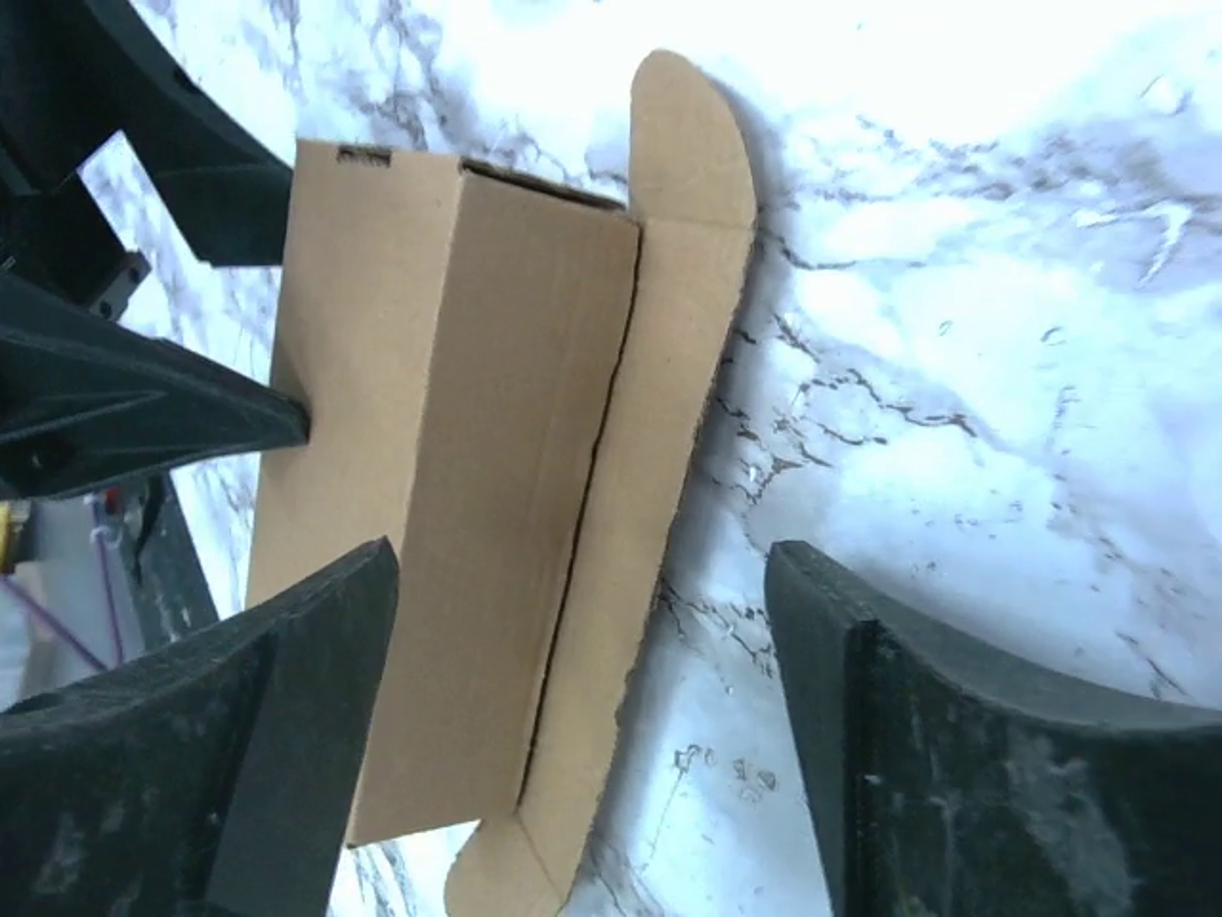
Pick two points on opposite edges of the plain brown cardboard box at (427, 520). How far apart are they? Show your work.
True size ≈ 17.0 cm
Edge pixels: (388, 838), (472, 165)
Size in pixels = √((472 - 388)² + (838 - 165)²) = 678 px
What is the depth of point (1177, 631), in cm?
11.7
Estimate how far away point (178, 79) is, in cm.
24.3
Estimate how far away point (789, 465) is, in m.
0.17
